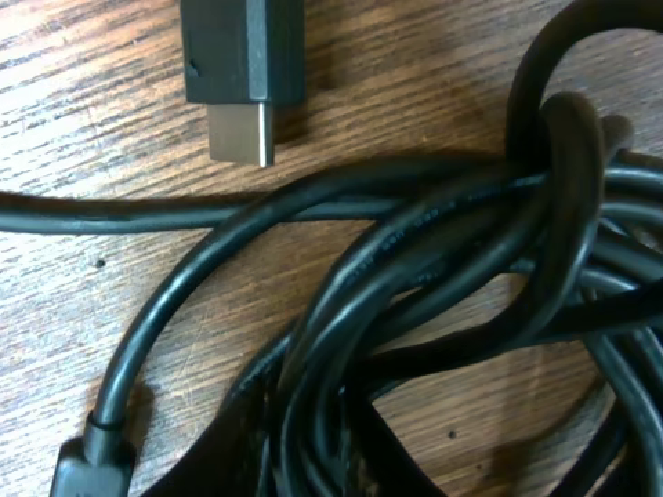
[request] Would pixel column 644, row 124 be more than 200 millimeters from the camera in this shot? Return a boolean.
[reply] False
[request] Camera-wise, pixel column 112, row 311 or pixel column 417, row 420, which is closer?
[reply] Pixel column 112, row 311 is closer to the camera.
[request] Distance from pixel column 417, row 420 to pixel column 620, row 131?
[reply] Around 78 millimeters, point to point.
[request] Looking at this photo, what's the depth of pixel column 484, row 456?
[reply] 120 millimeters or so.
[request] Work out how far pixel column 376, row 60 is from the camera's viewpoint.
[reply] It's about 84 millimeters away.
